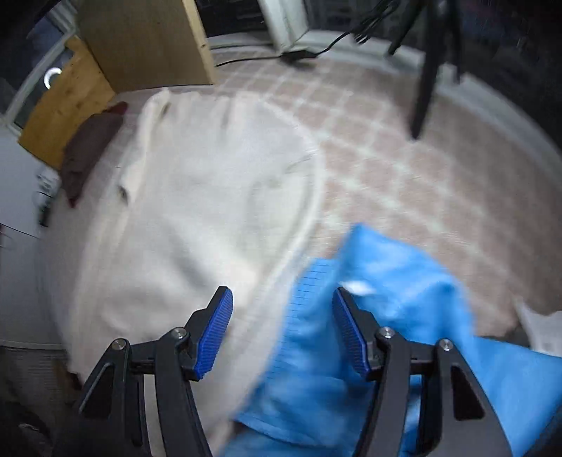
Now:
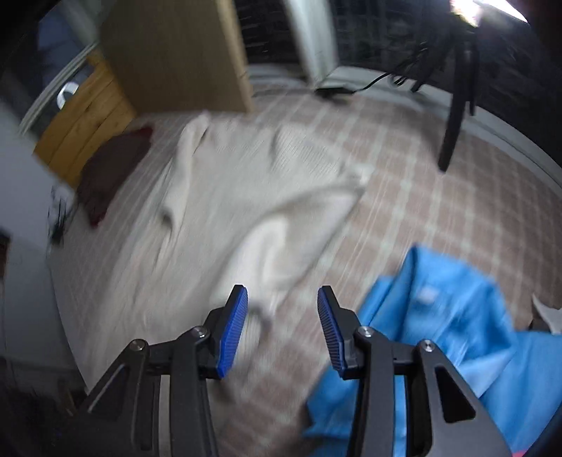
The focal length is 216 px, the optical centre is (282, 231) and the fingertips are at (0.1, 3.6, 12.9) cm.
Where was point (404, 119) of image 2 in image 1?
[374, 83]
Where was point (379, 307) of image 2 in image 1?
[307, 295]
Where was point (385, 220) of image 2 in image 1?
[339, 194]
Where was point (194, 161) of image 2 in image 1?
[152, 136]
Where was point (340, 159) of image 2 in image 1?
[290, 127]
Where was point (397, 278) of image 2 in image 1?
[335, 264]
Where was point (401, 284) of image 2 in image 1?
[333, 272]
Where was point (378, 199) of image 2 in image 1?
[331, 170]
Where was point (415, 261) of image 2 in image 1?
[353, 246]
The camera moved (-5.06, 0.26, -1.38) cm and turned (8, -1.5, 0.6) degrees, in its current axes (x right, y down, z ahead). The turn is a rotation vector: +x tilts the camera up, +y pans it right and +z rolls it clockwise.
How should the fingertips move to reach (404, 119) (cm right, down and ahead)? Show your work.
Match in image 1: (374, 83)
Lens distortion: too large to triangulate
Depth ~ 22.9 cm
Right of the camera ~ 16.5 cm
Down from the camera ~ -15.1 cm
From the fingertips = (right, down, depth) - fingertips = (16.5, -15.1, 22.9) - (0.1, 3.6, 12.9) = (16.4, -18.7, 10.0) cm
Between the fingers? no
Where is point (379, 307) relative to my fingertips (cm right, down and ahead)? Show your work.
Match in image 1: (307, 295)
Lens distortion: too large to triangulate
Depth ~ 15.2 cm
Right of the camera ~ 7.7 cm
Down from the camera ~ 6.0 cm
From the fingertips = (right, down, depth) - fingertips = (7.7, 6.0, 15.2) - (0.1, 3.6, 12.9) = (7.6, 2.4, 2.3) cm
Between the fingers? no
